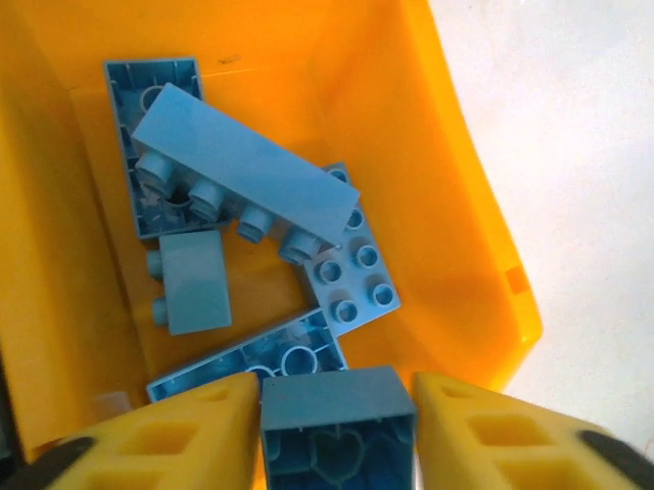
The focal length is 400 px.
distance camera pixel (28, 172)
0.083 m.
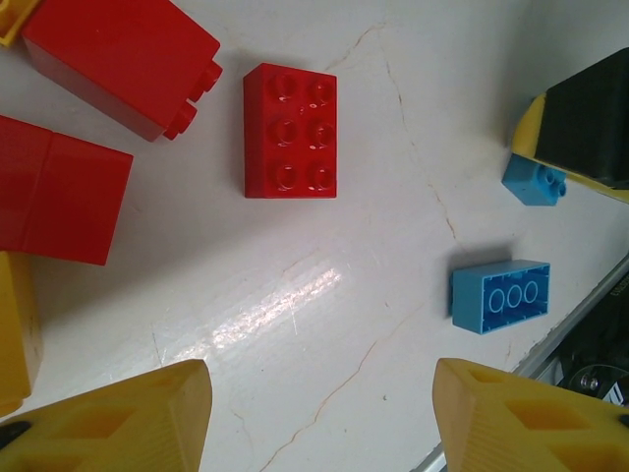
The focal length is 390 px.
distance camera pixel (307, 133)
0.146 m.
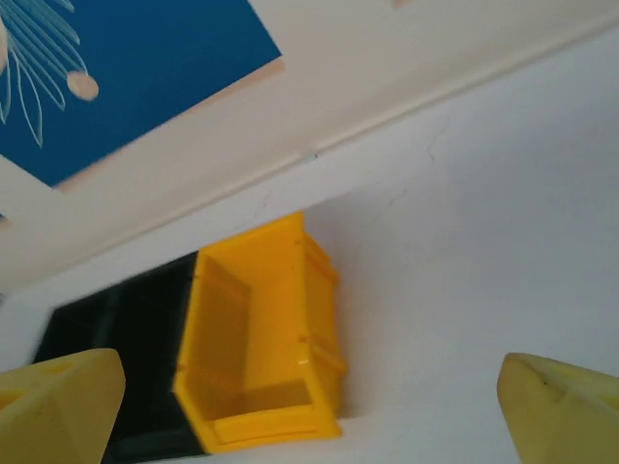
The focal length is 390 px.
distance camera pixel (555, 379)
0.076 m.
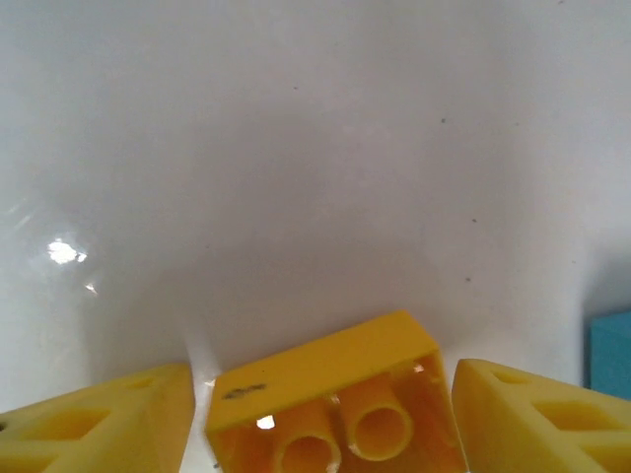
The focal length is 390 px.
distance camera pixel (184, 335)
0.091 m.
